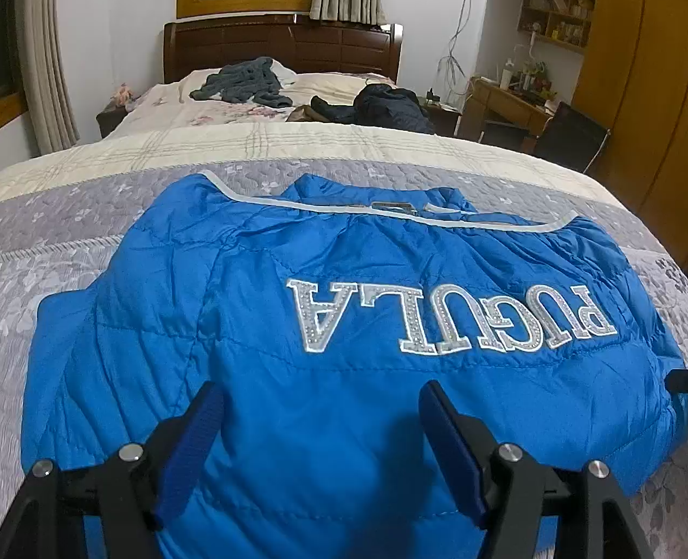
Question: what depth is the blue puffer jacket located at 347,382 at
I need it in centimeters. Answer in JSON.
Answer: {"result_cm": 13.8}

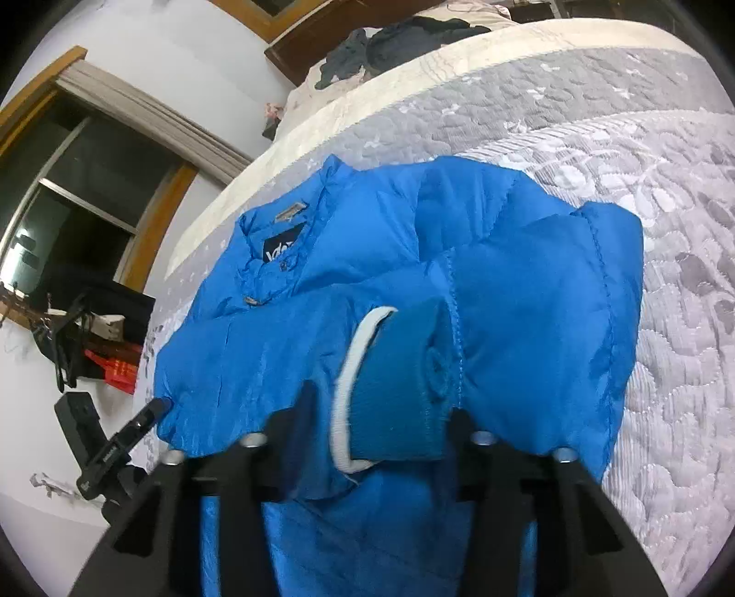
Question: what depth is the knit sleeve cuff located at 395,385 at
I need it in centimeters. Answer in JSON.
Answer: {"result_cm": 9.8}

